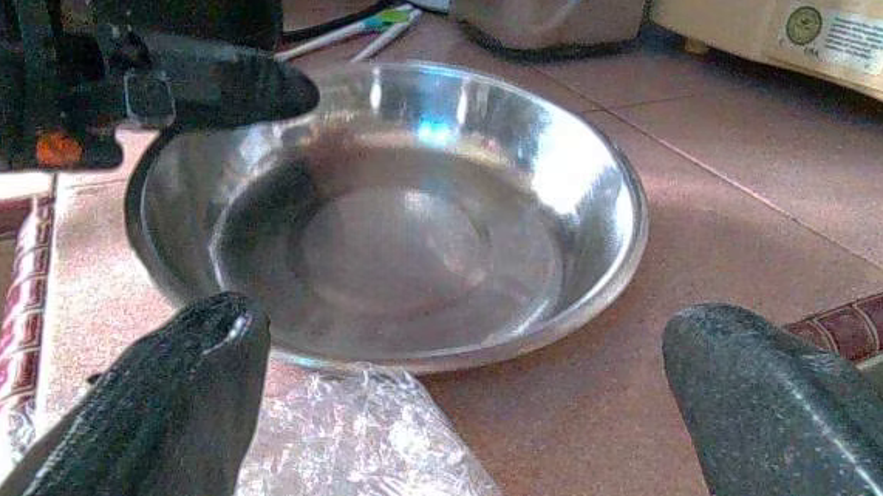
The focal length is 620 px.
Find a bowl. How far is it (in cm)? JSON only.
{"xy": [435, 223], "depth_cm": 24.7}
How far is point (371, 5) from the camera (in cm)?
51.2
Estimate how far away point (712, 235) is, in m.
0.244
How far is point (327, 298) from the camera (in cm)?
21.1
